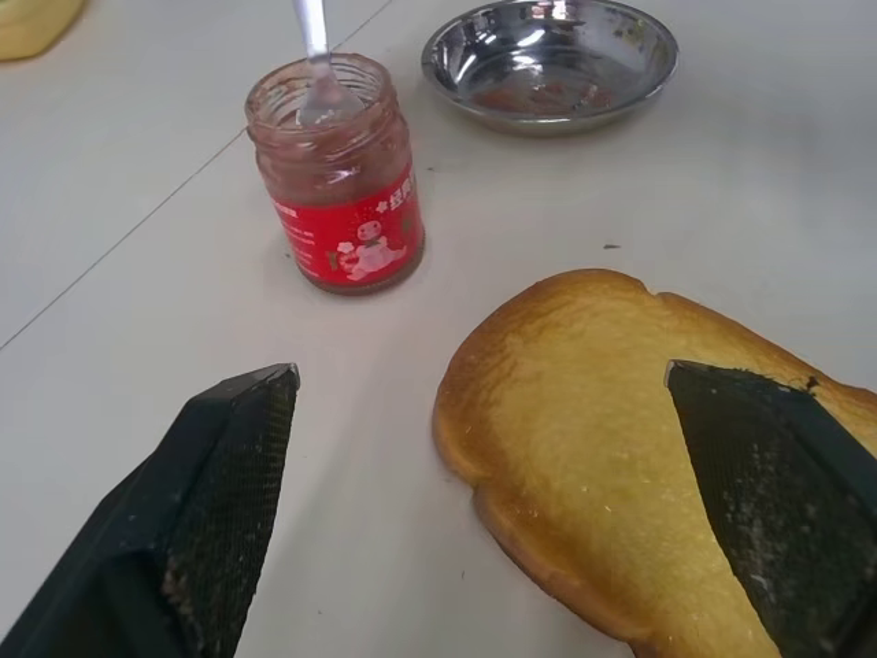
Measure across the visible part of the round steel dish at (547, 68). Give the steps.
Physical span ~ 13.7 cm
Edges: (422, 68), (674, 68)
Span in the image = 674 - 422 = 252 px
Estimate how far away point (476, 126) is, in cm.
30.2
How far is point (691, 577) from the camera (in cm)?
13.6
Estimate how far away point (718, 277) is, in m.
0.221
